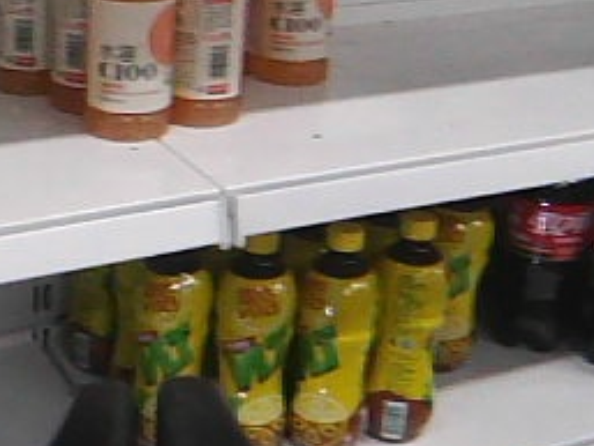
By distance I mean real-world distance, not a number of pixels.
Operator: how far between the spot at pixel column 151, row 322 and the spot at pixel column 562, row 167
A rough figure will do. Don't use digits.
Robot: Thirty-three centimetres
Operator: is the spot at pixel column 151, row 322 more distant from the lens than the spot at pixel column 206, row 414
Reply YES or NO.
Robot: YES
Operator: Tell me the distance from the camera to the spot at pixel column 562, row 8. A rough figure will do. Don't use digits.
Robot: One hundred twenty-six centimetres
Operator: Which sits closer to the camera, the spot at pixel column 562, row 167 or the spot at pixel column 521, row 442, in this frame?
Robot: The spot at pixel column 562, row 167
